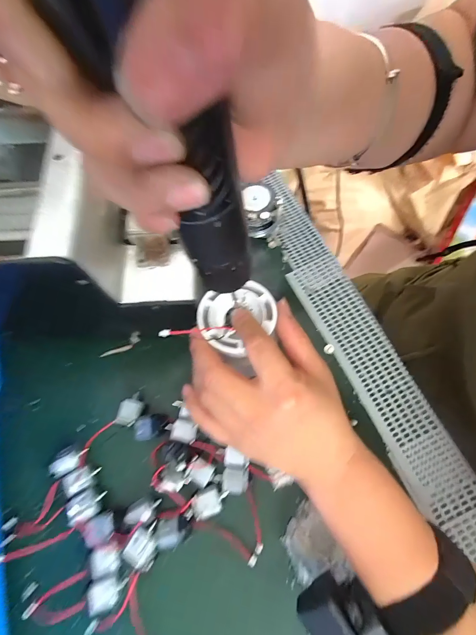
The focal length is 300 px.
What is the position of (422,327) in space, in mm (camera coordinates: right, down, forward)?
(197, 10, 319)

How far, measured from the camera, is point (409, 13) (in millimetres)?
801

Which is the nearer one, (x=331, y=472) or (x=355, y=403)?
(x=331, y=472)

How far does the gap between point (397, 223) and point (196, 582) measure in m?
0.957

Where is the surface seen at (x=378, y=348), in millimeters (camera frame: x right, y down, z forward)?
(130, 29, 276)

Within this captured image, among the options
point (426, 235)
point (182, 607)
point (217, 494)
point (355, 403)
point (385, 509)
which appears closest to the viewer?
point (385, 509)

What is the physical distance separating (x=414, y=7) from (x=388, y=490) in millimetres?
1166

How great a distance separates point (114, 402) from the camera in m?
0.277

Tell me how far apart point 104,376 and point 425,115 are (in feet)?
1.046

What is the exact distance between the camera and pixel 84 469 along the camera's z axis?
24.5cm

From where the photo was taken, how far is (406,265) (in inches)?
37.60

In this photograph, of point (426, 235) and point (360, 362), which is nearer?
point (360, 362)

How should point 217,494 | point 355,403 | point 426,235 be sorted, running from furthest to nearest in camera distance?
point 426,235, point 355,403, point 217,494

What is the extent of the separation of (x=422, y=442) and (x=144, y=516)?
0.758 ft

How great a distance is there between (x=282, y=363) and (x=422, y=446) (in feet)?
0.546

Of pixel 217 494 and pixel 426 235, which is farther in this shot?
pixel 426 235

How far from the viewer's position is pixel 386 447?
250 millimetres

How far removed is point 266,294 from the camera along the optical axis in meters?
0.213

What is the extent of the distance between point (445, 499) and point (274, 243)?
0.876 ft

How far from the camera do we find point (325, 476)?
193mm

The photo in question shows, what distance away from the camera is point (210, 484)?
23.9 centimetres

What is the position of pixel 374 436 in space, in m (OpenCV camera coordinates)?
(0.116, 0.101, 0.254)

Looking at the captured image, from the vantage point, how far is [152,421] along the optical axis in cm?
24.5
